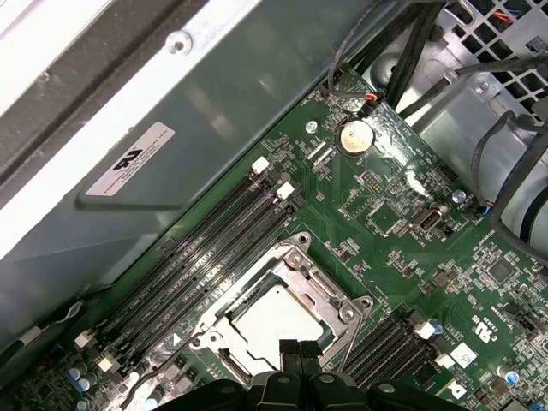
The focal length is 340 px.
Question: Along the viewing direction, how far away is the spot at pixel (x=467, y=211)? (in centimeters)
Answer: 20.8 centimeters or so.

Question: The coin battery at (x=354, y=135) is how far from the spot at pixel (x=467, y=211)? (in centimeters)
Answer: Straight line: 8.4 centimeters.

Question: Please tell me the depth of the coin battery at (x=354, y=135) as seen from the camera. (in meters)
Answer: The depth is 0.204 meters.

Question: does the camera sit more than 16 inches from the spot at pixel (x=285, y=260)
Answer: No

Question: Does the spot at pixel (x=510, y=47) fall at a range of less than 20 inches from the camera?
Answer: Yes

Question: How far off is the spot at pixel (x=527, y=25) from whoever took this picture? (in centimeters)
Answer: Around 17.1 centimeters.

